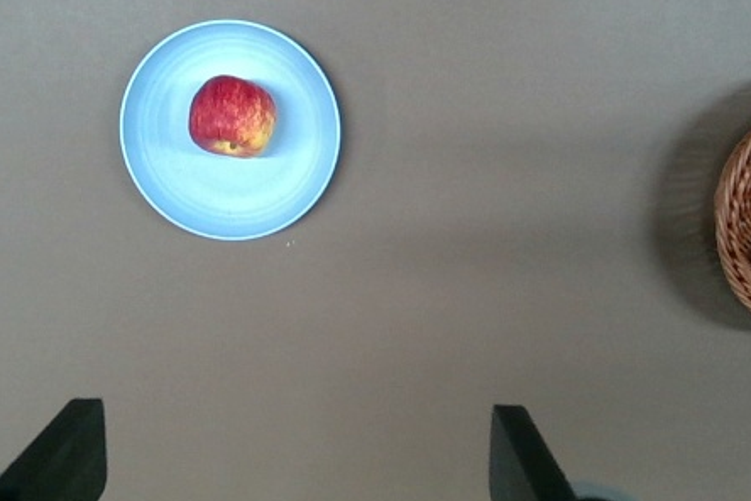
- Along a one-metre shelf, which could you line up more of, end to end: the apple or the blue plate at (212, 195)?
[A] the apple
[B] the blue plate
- [A] the apple
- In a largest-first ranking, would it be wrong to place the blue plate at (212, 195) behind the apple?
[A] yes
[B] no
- [A] yes
